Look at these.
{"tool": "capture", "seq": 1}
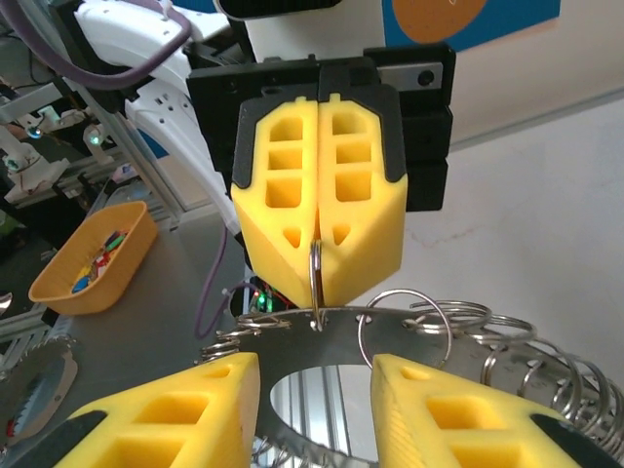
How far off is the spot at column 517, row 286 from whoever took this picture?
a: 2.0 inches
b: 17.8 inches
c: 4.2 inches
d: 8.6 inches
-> b
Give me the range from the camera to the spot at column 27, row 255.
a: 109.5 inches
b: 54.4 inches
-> a
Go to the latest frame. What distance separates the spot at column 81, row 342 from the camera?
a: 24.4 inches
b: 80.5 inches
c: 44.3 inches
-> a
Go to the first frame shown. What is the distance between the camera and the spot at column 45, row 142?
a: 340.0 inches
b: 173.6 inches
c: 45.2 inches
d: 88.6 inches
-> c
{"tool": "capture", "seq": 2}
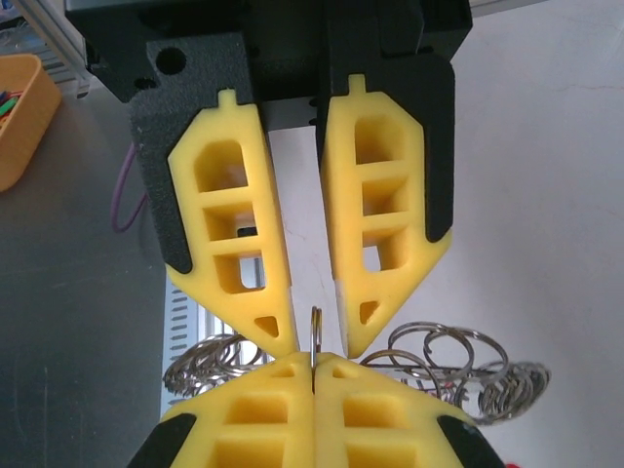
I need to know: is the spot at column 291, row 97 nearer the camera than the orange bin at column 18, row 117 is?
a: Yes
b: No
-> a
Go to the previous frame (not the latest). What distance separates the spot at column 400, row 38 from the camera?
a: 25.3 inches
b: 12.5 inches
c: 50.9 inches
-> a
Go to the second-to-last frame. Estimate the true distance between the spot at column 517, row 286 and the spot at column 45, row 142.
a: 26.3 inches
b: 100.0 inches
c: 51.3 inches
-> c
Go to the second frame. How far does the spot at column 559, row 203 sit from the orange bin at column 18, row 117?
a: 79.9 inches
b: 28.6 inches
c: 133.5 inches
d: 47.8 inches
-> b
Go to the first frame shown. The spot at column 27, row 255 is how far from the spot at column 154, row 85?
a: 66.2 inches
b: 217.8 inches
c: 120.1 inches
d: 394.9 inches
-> c
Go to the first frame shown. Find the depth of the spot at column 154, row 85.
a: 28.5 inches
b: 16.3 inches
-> b
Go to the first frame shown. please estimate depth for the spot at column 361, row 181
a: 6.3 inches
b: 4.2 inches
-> b
